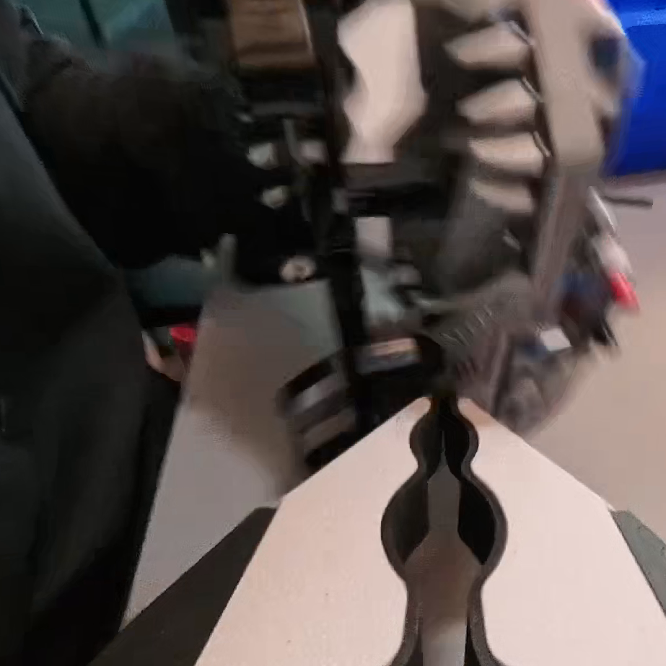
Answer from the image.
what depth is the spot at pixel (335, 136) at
18.4 centimetres
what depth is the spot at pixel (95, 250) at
33.3 centimetres
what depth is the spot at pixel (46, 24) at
189.8 centimetres
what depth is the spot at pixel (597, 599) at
6.7 centimetres
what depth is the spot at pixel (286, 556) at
8.3 centimetres
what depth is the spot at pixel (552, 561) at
7.5 centimetres
